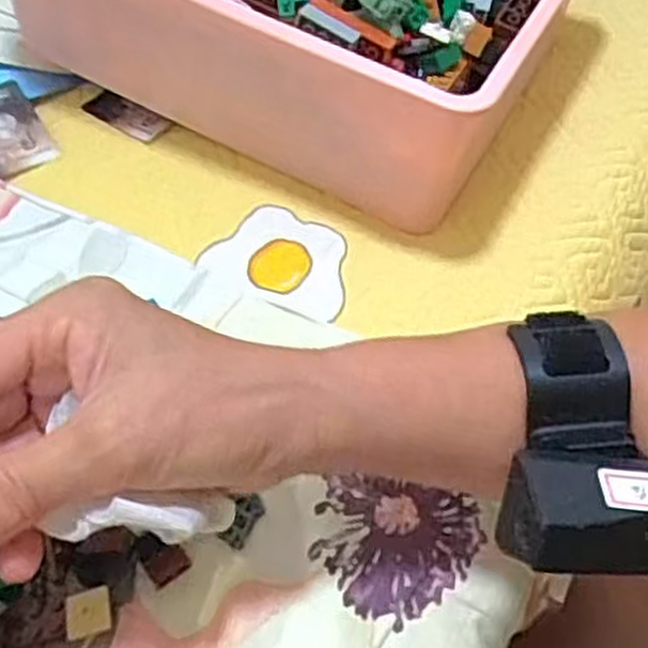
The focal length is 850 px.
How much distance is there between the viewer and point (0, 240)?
45.1cm

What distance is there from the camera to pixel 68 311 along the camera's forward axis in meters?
0.276

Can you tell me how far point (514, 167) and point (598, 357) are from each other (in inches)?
8.94

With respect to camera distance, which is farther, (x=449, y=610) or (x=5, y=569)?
(x=449, y=610)

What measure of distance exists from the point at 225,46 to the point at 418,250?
14.7 cm

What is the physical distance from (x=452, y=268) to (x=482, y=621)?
17.5 centimetres

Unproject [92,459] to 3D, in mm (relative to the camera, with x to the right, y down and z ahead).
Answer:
(-66, 38, 254)

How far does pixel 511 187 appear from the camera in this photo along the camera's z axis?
479 millimetres

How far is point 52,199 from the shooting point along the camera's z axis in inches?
18.59

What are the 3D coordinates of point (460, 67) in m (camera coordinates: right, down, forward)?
(0.070, -0.131, 0.425)

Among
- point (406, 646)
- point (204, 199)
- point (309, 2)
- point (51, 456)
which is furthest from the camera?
point (204, 199)

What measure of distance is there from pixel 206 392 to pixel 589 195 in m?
0.299

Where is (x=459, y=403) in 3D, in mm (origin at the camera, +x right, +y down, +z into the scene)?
(45, 26, 283)

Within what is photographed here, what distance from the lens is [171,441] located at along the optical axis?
25.8cm

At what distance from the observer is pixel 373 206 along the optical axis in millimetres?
461

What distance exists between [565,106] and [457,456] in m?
0.312

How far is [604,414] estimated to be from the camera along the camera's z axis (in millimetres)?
288

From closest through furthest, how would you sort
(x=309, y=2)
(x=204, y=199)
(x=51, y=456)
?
(x=51, y=456) < (x=309, y=2) < (x=204, y=199)

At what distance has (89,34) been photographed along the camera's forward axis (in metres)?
0.474

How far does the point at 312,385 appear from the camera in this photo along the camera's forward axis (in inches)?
10.91

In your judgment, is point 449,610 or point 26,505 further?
point 449,610

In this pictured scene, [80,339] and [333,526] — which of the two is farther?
[333,526]

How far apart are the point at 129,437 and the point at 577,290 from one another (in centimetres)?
27.4
